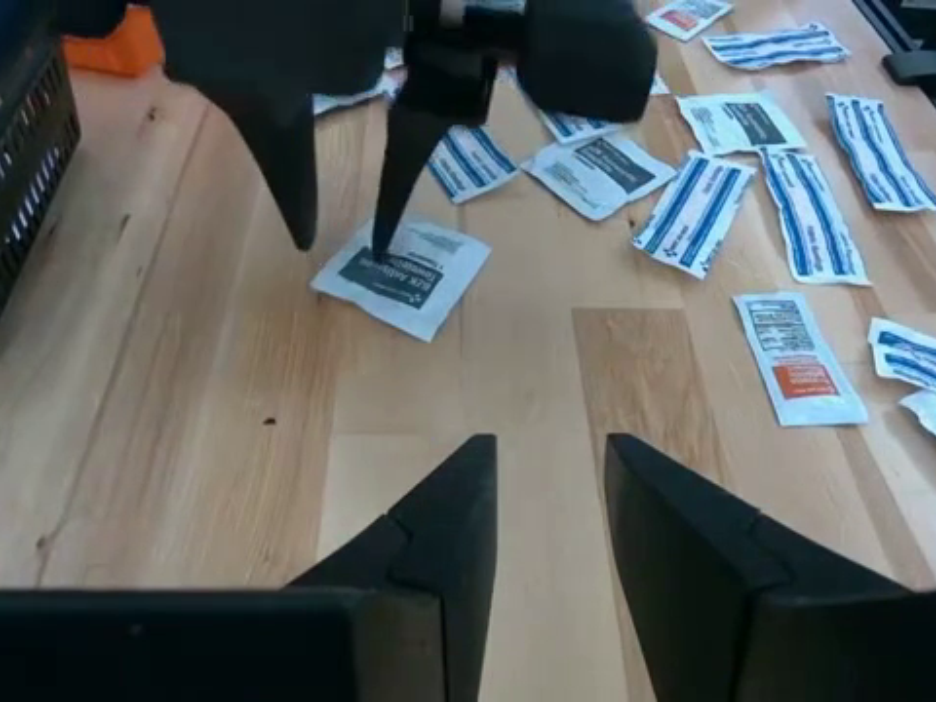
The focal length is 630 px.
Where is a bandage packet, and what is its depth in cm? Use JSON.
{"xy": [681, 234], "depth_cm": 27.8}
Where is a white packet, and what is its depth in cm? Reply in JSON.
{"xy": [816, 400], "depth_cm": 23.3}
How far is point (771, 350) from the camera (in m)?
0.246
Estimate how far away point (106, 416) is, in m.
0.208
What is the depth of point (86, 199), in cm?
26.4
